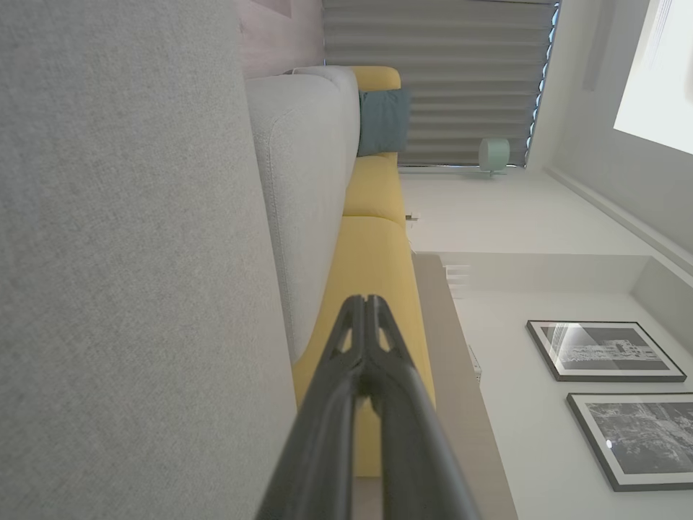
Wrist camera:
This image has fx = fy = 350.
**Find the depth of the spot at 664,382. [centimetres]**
I'd estimate 148.9 centimetres.

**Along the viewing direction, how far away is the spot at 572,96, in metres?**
3.312 metres, roughly.

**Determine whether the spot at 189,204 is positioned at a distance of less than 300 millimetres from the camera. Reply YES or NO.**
YES

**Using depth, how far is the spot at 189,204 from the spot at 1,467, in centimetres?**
I'd say 16.8 centimetres.

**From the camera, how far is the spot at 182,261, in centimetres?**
Close to 23.5 centimetres.

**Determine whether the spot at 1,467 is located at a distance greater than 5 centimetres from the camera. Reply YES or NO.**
YES

